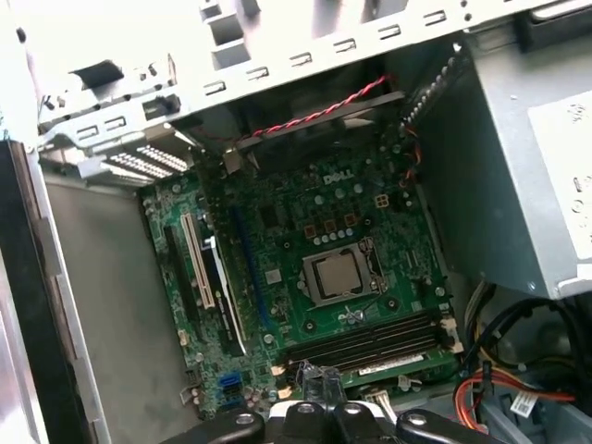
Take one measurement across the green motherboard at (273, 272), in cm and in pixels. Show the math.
Physical size ≈ 24.5 cm
Endpoints: (168, 295), (431, 238)
Size in the image = √((431 − 168)² + (295 − 238)²) = 269 px
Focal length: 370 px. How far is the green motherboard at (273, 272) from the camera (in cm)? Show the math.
Distance from the camera = focal length × physical size ÷ size in the image = 370 × 24.5 ÷ 269 = 33.7 cm
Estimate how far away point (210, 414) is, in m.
0.330
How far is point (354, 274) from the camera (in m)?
0.322
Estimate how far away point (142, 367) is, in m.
0.274
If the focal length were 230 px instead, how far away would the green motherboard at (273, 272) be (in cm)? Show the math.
Distance from the camera = focal length × physical size ÷ size in the image = 230 × 24.5 ÷ 269 = 20.9 cm
